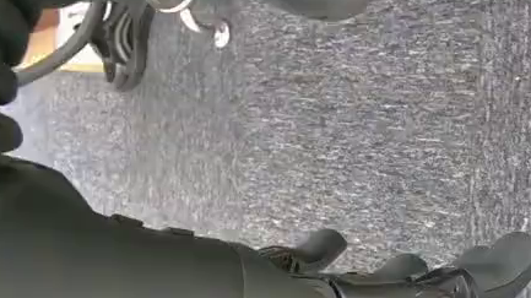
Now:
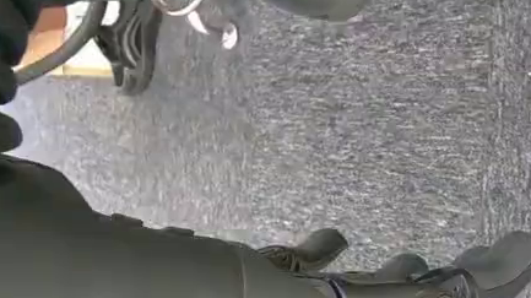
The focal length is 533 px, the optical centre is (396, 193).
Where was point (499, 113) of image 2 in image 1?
[487, 117]
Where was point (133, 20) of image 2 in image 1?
[124, 16]
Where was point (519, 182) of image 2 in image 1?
[505, 185]
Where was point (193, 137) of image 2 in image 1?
[183, 135]
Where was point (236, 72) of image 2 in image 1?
[227, 71]
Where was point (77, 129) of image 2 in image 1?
[67, 124]
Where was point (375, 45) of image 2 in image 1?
[366, 47]
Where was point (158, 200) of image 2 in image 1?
[148, 197]
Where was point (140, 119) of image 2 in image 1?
[131, 115]
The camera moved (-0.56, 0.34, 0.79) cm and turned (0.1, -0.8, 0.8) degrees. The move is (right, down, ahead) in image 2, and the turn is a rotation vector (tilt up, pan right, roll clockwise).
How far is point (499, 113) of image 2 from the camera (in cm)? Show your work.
Match in image 1: (487, 117)
Lens distortion: small
Without the rotation = (487, 117) rotated by (-0.1, 0.8, -0.8) degrees = (494, 116)
Shift in x = 494 - 499 = -5 px, too small to triangulate
Depth ~ 67.5 cm
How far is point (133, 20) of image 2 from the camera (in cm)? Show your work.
Match in image 1: (124, 16)
Lens distortion: small
Without the rotation = (124, 16) rotated by (-0.1, 0.8, -0.8) degrees = (131, 22)
Shift in x = 131 - 133 = -2 px, too small to triangulate
Depth ~ 118.5 cm
